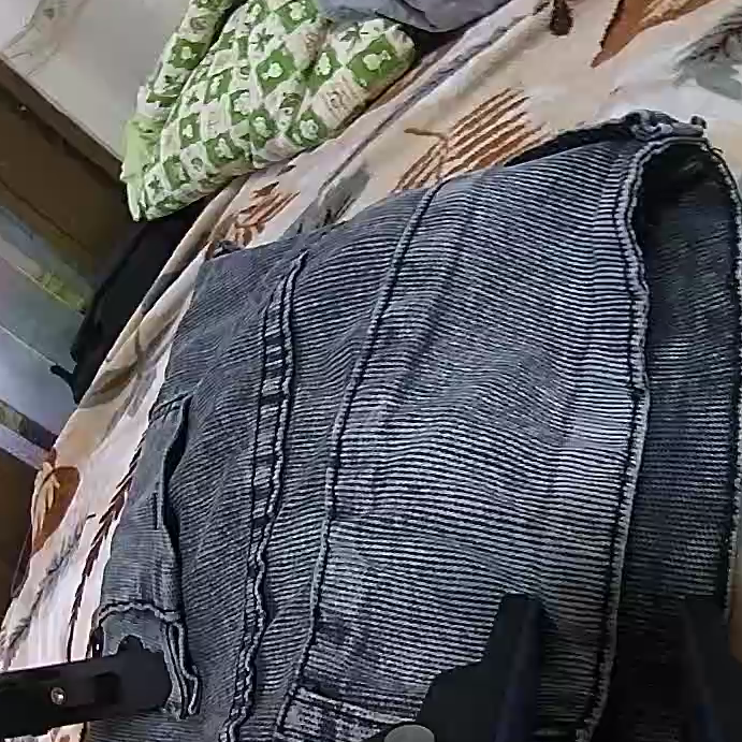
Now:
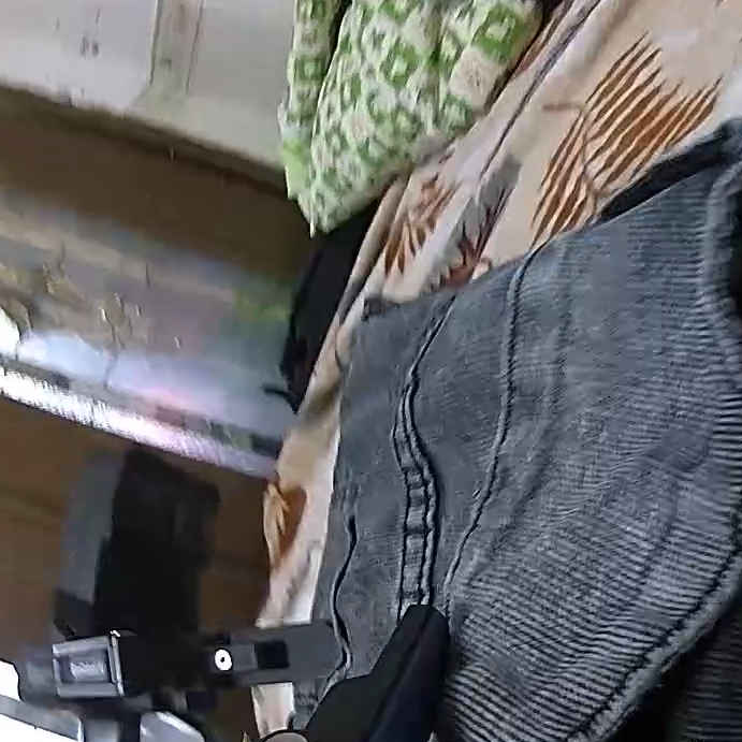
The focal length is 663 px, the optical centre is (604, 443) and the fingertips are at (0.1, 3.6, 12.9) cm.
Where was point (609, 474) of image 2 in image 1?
[499, 340]
